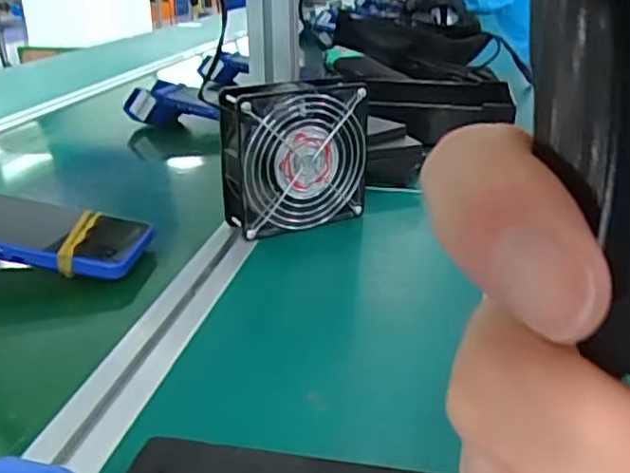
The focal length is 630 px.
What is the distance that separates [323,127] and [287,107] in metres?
0.03

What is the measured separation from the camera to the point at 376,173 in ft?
2.06

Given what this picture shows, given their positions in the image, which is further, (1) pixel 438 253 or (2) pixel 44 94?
(2) pixel 44 94

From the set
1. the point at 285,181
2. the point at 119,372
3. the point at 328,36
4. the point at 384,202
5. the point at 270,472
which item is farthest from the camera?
the point at 328,36

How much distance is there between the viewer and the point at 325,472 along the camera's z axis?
0.916ft

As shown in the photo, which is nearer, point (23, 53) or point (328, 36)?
point (328, 36)

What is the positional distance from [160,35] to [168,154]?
93.0 centimetres

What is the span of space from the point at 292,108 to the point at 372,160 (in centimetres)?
14.6

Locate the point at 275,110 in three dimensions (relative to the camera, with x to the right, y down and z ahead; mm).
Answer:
(-30, -97, 486)

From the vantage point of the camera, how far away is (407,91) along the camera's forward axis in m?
0.86

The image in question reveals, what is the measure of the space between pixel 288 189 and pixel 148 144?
0.40m

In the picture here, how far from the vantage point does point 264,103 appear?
478 mm

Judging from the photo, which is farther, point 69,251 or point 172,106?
point 172,106

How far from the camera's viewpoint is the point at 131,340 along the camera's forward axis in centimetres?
40.5

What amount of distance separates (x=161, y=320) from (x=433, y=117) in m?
0.45

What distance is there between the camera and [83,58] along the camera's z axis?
1.65 meters

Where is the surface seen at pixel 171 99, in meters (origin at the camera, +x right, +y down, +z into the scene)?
(-0.186, -0.177, 0.816)

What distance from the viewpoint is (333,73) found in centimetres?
95.5

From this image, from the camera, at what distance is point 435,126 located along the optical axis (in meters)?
0.76

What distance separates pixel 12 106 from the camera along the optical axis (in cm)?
174.2

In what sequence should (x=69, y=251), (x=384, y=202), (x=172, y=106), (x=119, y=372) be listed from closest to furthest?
(x=119, y=372) → (x=69, y=251) → (x=384, y=202) → (x=172, y=106)

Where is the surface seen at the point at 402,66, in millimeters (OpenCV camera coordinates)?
(145, -281, 1040)

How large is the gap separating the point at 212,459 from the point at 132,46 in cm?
157.0
